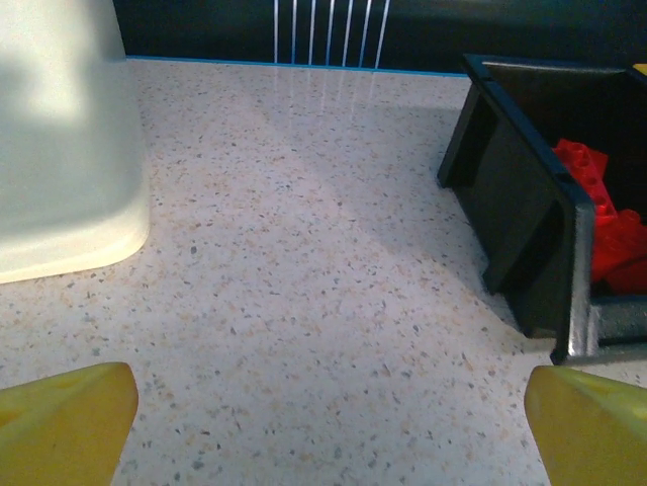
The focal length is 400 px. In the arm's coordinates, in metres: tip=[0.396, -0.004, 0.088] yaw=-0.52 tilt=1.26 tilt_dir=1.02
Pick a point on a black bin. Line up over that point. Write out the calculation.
Black bin: at (529, 212)
Going straight down, the gripper lands at: (307, 478)
Offset right in the picture ~ 0.094 m
Offset up in the picture ~ 0.096 m
Picture right, in the arm's axes = (cos(yaw), sin(yaw)) = (cos(-0.52), sin(-0.52)) = (0.868, -0.497)
Picture up, in the arm's axes = (-sin(yaw), cos(yaw)) = (0.497, 0.868)
Move = offset right * picture right + offset up * picture up = 0.094 * (0.868, -0.497) + 0.096 * (0.497, 0.868) = (0.129, 0.037) m
New position = tip + move = (0.396, -0.004) + (0.129, 0.037) = (0.525, 0.033) m
Distance to move = sqrt(0.129**2 + 0.037**2) = 0.134 m
Lined up already (within 0.02 m)? 0.134 >= 0.02, so no
